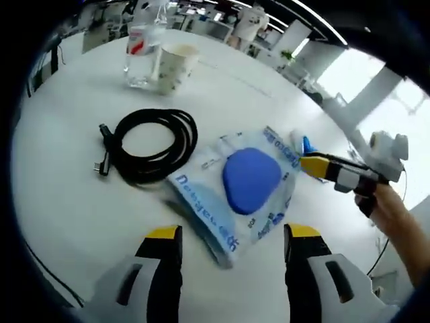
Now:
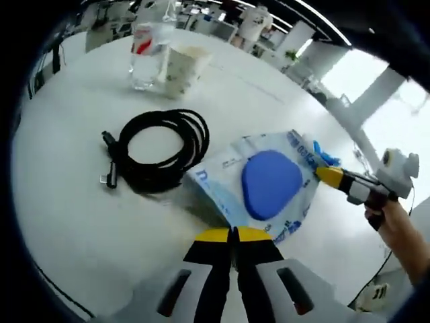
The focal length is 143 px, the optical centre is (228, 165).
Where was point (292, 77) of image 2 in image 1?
[289, 76]
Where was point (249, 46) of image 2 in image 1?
[245, 46]
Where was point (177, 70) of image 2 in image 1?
[167, 68]
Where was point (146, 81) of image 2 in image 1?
[140, 79]
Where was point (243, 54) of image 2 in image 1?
[238, 53]
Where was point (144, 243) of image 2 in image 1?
[133, 231]
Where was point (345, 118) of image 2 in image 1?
[340, 117]
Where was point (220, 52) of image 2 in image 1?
[215, 52]
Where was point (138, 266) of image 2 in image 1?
[127, 253]
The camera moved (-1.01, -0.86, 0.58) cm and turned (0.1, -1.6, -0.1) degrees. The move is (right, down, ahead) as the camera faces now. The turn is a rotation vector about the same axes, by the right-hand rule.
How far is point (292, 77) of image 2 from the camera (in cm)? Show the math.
Same point in image 1: (289, 76)
Lens distortion: too large to triangulate
Depth by eye ~ 243.7 cm
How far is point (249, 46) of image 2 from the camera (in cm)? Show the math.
Same point in image 1: (245, 46)
Lens distortion: too large to triangulate
Depth by eye ~ 184.1 cm
